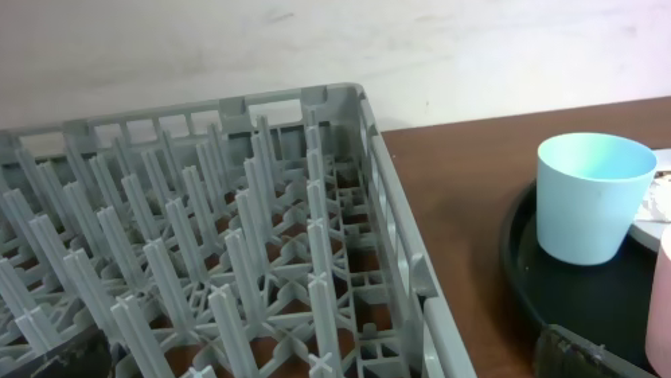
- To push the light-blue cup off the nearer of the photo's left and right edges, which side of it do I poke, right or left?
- Left.
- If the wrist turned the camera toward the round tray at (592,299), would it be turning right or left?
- Right.
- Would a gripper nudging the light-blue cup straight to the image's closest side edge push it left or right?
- Right.
